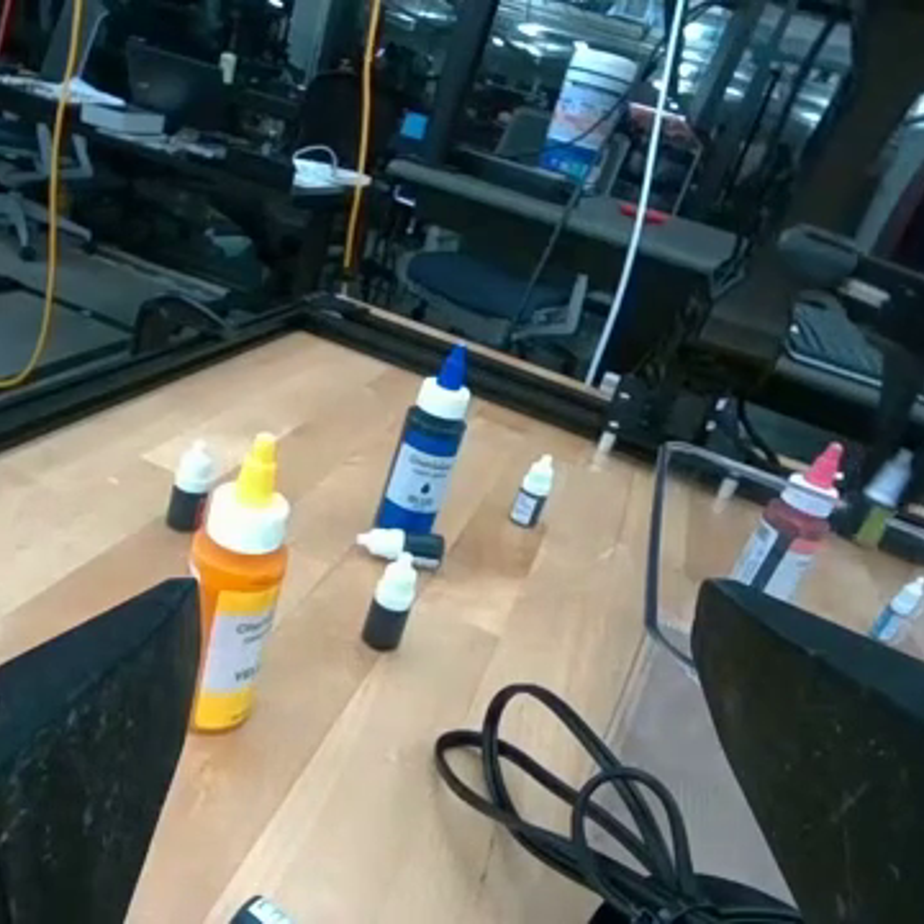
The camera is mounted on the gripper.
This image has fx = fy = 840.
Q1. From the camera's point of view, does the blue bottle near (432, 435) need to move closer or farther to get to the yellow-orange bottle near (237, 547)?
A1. closer

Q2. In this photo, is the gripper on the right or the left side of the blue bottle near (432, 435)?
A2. left

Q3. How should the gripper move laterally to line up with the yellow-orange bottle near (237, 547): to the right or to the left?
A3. left

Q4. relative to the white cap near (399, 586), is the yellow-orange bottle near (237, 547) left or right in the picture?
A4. left

